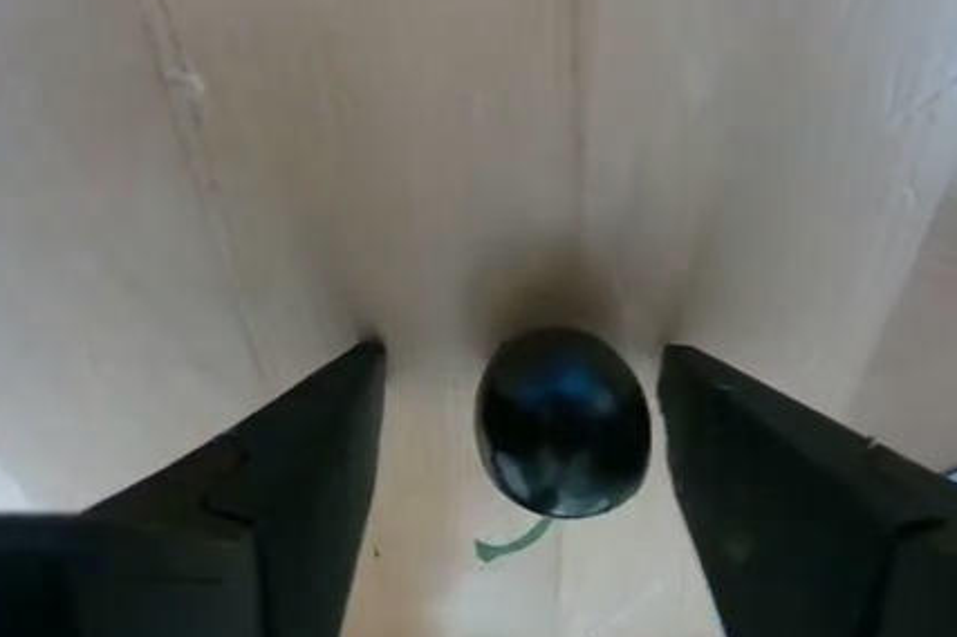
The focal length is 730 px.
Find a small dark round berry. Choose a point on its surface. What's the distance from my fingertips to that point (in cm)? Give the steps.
Where the fingertips would meet: at (511, 377), depth ≈ 11.0 cm
Small dark round berry: at (565, 420), depth ≈ 9.6 cm
Forward = object depth - fingertip depth = 9.6 - 11.0 = -1.4 cm
Right of the fingertips ≈ 0.6 cm
Down from the fingertips ≈ 0.4 cm
Straight-line distance = √(forward² + right² + down²) = √((-1.4)² + 0.6² + 0.4²) = 1.6 cm
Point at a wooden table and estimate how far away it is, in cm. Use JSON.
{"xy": [391, 86], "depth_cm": 8.4}
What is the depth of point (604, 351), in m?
0.101
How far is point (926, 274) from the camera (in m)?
0.108
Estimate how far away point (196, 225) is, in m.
0.093
